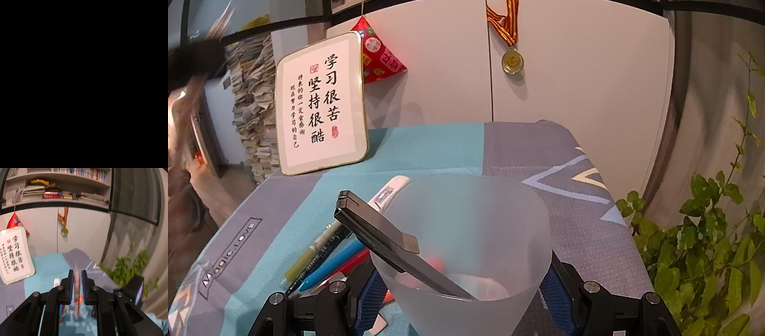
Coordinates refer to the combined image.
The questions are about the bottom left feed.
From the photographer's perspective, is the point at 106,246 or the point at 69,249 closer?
the point at 69,249

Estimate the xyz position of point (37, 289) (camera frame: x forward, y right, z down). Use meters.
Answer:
(0.258, -0.187, 0.155)

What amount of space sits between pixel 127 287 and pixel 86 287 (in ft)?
0.292

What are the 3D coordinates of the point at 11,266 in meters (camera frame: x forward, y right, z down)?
(0.236, -0.316, 0.063)

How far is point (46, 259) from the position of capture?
44.3 cm

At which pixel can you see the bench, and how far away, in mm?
(47, 270), 365 mm

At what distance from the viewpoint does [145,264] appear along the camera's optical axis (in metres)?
0.528

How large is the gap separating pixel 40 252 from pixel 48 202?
1.386 feet

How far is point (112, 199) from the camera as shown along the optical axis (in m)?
0.645

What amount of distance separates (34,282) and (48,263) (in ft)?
0.485

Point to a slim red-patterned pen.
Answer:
(76, 292)

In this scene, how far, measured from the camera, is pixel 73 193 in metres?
0.650

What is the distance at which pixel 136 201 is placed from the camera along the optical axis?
45.6 centimetres

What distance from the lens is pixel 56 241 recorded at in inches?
25.13

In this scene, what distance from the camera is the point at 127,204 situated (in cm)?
55.6

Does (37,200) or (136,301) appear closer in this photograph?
(136,301)

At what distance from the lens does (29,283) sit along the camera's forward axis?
266 mm

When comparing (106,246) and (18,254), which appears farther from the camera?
(106,246)

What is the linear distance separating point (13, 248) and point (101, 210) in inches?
30.25
